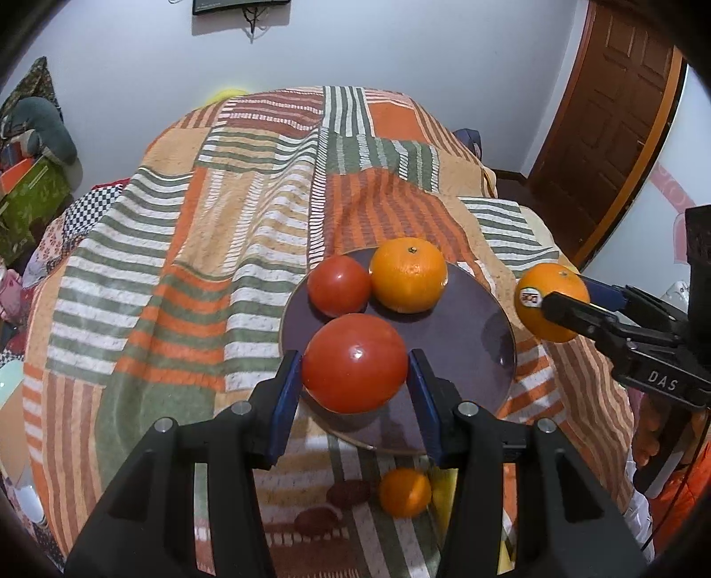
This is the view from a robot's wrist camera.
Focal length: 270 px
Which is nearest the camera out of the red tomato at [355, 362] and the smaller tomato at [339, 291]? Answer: The red tomato, by the look of it.
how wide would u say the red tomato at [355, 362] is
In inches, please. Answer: 1.7 inches
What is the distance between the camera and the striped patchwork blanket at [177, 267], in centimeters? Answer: About 21.0 centimeters.
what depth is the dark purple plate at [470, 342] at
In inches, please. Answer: I'd say 8.4 inches.
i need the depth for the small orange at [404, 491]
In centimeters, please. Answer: Somewhere near 12.1 centimeters.
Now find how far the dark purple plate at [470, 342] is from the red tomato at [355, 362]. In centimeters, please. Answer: approx 15.1 centimeters
